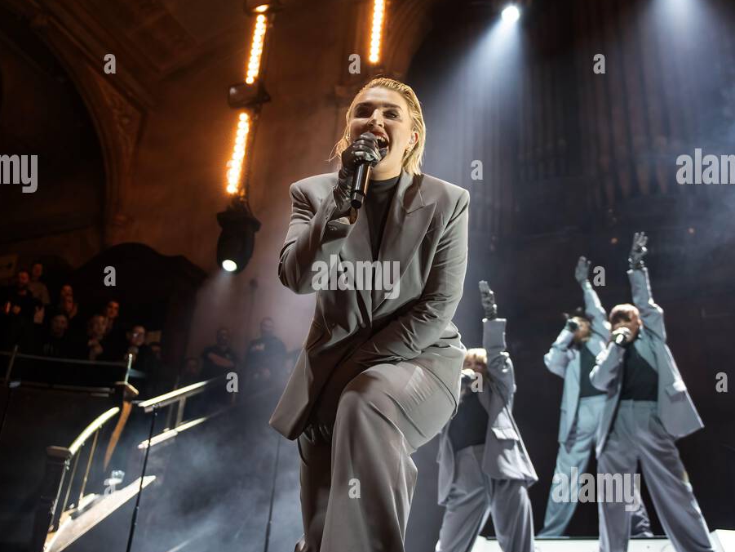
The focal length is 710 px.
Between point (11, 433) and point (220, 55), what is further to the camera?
point (220, 55)

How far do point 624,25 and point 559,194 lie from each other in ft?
8.93

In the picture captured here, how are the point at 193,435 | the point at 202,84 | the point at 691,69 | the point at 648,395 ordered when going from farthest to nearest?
1. the point at 202,84
2. the point at 691,69
3. the point at 193,435
4. the point at 648,395

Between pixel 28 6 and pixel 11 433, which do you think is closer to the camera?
pixel 11 433

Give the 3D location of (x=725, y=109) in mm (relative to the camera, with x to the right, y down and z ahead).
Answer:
(4385, -2031, 8883)

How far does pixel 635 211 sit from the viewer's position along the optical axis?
28.4 feet

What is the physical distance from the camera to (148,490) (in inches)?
231

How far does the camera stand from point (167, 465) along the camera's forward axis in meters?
6.04

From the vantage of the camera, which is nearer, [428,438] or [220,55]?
[428,438]

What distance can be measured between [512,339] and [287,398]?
7.28 meters

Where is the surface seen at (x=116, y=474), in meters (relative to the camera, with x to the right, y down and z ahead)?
(-2.30, 1.82, 6.36)

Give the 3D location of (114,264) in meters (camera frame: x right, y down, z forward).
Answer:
(-3.54, -0.16, 9.87)

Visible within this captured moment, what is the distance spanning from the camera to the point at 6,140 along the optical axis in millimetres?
11833

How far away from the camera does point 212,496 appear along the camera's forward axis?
6.02 metres

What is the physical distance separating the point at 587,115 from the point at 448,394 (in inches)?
340

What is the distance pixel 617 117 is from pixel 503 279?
2.52 m

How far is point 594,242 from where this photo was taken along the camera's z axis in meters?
8.98

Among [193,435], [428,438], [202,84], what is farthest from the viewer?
[202,84]

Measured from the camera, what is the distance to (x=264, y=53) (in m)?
8.44

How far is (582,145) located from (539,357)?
2.90 metres

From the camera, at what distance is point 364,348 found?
172 cm

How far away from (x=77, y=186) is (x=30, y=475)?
245 inches

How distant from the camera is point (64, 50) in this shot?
10479 millimetres
